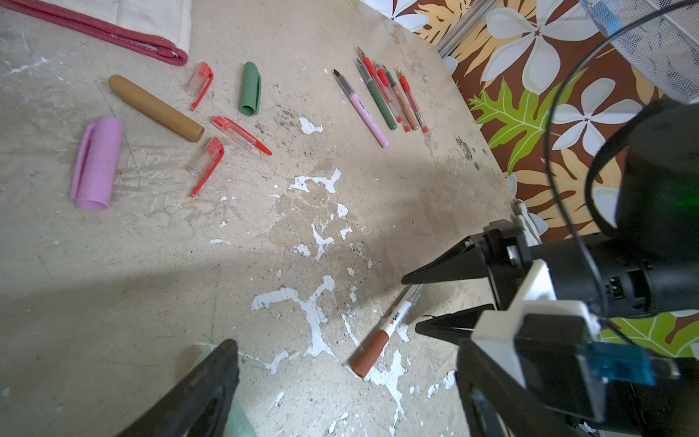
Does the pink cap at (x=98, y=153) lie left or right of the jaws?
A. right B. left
B
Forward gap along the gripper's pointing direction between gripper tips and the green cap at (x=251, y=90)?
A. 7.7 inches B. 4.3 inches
A
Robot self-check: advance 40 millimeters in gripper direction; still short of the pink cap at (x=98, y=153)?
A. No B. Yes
B
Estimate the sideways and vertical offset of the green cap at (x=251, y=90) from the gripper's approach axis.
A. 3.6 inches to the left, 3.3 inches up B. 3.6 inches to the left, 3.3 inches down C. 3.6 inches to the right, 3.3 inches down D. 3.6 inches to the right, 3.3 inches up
A
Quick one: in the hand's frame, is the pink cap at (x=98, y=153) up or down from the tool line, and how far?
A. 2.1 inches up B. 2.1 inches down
A
